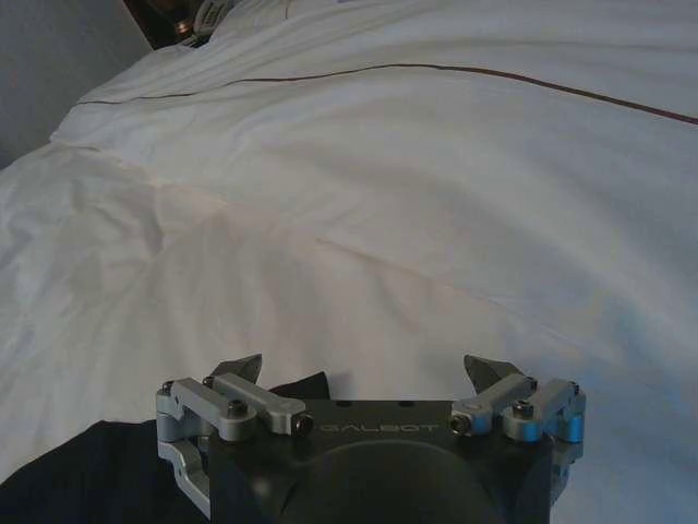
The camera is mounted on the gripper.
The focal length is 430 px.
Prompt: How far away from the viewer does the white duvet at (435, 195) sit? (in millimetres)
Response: 315 millimetres

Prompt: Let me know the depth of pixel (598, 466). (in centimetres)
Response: 20.7 centimetres

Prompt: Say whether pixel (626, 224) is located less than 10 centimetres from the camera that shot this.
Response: No

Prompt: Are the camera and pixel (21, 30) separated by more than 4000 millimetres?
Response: No

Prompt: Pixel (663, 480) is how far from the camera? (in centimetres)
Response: 19.5 centimetres

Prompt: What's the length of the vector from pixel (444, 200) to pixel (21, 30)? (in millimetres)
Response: 3414 millimetres

